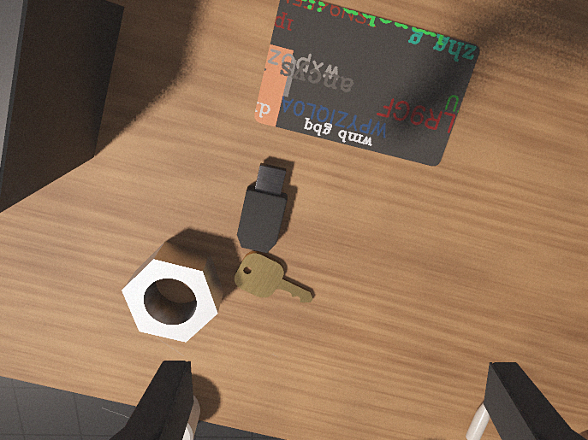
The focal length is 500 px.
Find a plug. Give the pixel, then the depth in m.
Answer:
(263, 210), 0.225 m

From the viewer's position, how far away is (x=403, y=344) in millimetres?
259

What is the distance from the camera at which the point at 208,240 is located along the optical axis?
0.786 feet

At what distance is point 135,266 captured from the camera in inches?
9.63

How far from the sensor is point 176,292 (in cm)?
25.0

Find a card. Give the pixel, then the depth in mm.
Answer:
[363,80], 212 mm

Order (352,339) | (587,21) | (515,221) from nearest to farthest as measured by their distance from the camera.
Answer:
(587,21)
(515,221)
(352,339)

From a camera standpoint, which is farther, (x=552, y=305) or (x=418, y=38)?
(x=552, y=305)

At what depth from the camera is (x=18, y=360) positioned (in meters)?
0.264

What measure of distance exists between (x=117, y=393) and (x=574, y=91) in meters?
0.269

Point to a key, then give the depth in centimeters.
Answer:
[266,278], 24.3 centimeters

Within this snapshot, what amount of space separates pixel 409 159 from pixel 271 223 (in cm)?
6.9

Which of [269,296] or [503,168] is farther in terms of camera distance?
[269,296]

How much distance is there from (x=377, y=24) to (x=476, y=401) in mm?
202

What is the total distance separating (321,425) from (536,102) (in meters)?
0.199

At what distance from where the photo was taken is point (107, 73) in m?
0.208

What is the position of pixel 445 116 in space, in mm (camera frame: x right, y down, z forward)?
(66, -45, 217)

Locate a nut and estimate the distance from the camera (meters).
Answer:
[165,310], 0.242 meters

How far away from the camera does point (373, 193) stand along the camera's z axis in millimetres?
231

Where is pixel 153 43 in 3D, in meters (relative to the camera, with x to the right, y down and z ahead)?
(-0.059, -0.074, 0.209)

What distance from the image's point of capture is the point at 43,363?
0.265 meters
